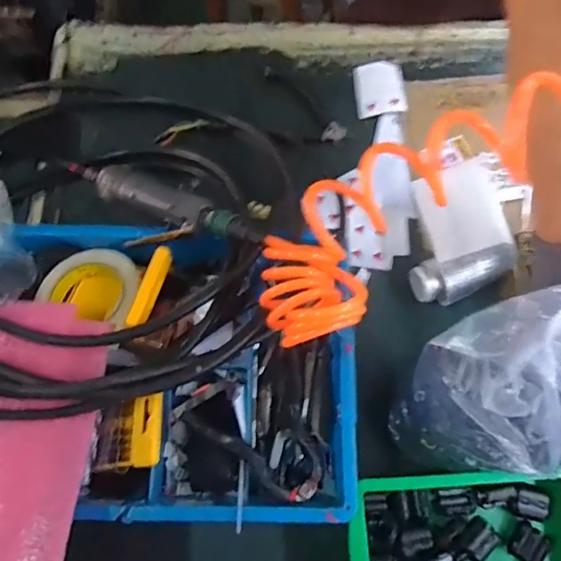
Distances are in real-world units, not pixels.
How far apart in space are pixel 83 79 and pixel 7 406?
0.449m

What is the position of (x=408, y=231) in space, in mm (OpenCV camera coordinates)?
(153, -58, 609)

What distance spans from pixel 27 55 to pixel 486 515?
4.490 feet

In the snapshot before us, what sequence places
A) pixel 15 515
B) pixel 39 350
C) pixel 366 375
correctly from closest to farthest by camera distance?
pixel 15 515, pixel 39 350, pixel 366 375

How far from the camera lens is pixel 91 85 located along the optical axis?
0.694 m

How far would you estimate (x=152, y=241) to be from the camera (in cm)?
52.0

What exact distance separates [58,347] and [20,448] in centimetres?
9.1

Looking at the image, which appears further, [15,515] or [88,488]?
[88,488]

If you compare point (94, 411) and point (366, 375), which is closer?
point (94, 411)

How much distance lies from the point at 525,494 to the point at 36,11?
1.368 meters

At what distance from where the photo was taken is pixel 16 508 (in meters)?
0.417

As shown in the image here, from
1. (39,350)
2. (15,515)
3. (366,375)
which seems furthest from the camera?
(366,375)

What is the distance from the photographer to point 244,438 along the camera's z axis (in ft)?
1.570

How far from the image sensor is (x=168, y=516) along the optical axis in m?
0.447

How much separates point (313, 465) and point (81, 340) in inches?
9.72

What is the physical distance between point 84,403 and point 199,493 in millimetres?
146

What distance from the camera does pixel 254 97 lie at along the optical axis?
0.734 metres

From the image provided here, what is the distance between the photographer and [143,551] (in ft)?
1.664

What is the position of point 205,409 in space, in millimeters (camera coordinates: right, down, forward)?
(-78, 134, 530)

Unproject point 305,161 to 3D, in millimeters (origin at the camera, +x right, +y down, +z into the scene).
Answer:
(30, -140, 603)

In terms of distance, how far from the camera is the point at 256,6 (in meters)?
1.479

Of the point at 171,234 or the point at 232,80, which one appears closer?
the point at 171,234

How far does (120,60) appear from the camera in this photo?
0.692 meters
